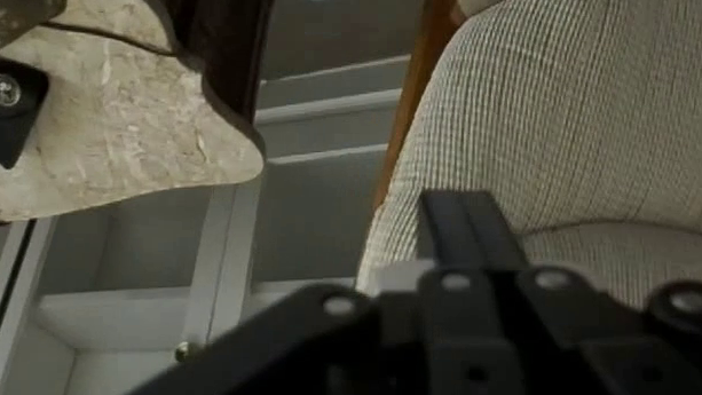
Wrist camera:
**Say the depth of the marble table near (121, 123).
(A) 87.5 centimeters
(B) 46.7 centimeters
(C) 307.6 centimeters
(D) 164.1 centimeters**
A

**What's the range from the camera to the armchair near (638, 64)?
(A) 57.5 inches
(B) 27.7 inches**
B

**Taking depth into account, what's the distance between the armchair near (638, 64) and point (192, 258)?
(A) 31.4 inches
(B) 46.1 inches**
B

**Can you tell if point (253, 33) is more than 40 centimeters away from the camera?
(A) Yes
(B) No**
A

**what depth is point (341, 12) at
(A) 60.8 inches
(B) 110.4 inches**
A

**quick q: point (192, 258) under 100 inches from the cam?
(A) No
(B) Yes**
B

